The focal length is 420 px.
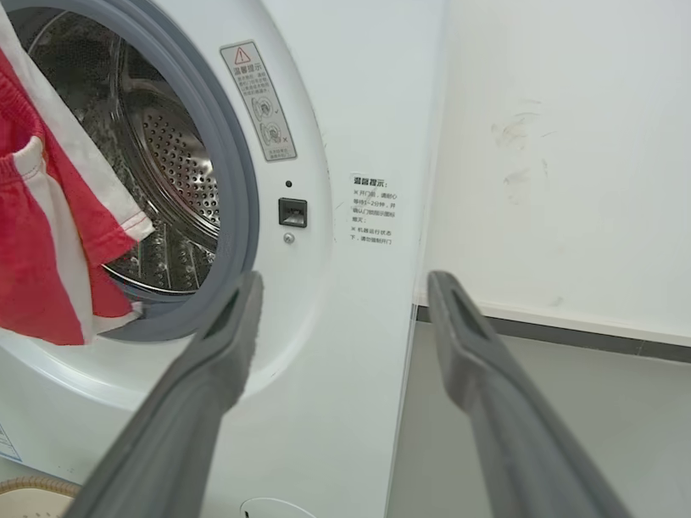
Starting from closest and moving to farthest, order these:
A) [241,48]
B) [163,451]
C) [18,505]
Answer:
[163,451] < [241,48] < [18,505]

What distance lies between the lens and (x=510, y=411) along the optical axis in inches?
2.87

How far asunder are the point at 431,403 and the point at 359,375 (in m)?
0.50

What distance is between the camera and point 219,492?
493 mm

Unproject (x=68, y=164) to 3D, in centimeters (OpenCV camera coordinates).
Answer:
(-17.5, -6.0, 25.7)

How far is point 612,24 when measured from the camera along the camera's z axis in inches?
27.16

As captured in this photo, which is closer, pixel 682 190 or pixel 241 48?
pixel 241 48

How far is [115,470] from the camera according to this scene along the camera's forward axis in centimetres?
6.0

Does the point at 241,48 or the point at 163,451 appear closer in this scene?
the point at 163,451

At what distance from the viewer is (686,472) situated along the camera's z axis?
0.67 meters

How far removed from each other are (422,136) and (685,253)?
0.83m

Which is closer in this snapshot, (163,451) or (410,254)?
(163,451)

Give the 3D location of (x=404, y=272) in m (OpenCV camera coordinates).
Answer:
(0.042, 0.010, 0.303)

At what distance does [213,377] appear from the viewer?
80 millimetres

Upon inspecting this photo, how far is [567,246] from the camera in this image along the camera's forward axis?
865mm

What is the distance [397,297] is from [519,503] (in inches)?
9.89

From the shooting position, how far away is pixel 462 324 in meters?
0.09

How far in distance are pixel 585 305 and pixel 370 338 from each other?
76.1 cm

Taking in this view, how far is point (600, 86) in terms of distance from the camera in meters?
0.73

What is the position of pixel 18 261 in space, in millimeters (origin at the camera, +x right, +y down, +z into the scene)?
(-213, 2, 263)

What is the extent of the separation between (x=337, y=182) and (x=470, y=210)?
66.7cm

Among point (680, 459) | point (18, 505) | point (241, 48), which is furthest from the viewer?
point (680, 459)

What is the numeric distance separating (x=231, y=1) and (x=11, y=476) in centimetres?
75.5
